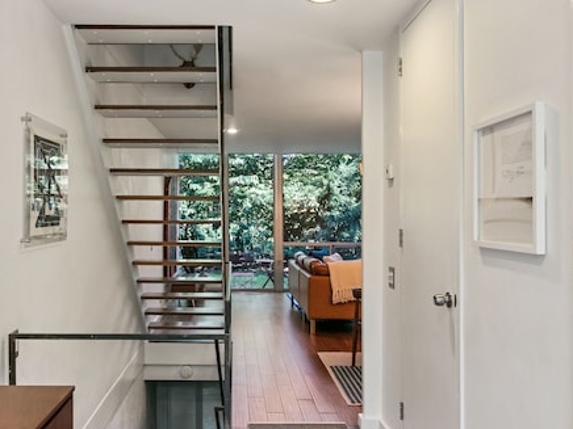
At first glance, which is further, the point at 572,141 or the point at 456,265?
the point at 456,265

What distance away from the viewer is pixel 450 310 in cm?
215

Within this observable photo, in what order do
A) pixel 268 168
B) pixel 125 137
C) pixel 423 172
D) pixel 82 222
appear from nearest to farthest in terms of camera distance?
pixel 423 172 → pixel 82 222 → pixel 125 137 → pixel 268 168

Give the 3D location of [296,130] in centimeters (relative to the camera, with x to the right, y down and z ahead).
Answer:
(11, -104, 625)

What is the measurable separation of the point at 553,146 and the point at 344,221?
27.4 ft

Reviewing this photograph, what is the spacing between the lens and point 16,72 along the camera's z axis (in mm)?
2061

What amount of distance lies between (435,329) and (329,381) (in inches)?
86.6

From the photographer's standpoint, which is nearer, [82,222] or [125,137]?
[82,222]

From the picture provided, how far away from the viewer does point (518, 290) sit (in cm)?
164

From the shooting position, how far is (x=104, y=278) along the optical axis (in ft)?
11.4

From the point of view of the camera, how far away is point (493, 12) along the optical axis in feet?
6.00

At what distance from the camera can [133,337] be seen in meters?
2.11

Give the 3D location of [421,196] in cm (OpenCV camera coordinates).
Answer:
(66, -9, 255)

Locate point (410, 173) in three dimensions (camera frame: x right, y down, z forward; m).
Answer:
(0.64, -0.21, 2.71)

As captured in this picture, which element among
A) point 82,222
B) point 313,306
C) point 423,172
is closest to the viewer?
point 423,172

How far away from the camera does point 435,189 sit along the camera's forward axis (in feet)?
7.72

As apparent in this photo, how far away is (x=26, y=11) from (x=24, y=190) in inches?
32.3

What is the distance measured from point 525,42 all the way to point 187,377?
4365 millimetres

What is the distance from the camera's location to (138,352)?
4622mm

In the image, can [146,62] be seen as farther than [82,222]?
Yes

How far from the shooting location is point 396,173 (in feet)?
9.73

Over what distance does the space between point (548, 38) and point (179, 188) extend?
7900mm

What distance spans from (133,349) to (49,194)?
8.01 ft
